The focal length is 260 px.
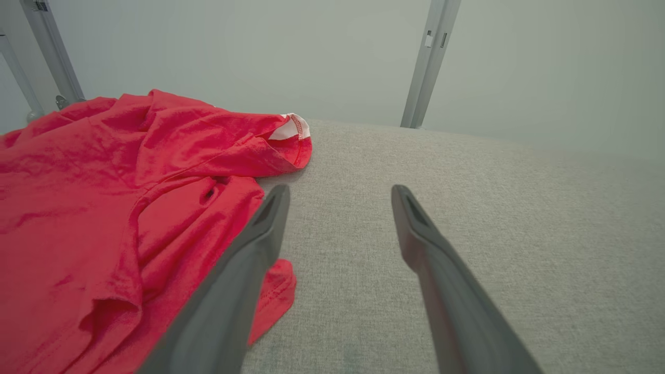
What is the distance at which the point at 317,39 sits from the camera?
56.0 cm

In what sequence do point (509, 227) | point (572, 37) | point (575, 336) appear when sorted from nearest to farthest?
point (575, 336), point (509, 227), point (572, 37)

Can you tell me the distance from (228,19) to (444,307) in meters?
0.655

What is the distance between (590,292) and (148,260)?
33.1 centimetres

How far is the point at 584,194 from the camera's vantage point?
308 millimetres

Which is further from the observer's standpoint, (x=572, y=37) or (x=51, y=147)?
(x=572, y=37)

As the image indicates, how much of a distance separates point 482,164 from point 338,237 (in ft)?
0.764

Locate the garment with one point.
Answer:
(119, 207)

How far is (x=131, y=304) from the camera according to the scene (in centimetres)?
14.4

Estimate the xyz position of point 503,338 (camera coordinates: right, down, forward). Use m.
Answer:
(0.038, 0.036, 0.055)

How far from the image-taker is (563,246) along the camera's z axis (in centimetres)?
22.9

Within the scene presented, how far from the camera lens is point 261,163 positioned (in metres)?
0.233

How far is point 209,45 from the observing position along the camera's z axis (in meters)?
0.563

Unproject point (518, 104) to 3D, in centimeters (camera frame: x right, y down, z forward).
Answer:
(47.0, -18.9, 62.8)

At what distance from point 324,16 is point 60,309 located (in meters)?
0.600

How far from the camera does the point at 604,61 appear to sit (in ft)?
1.851

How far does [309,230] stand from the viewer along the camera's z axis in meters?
0.218

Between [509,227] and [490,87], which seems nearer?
[509,227]
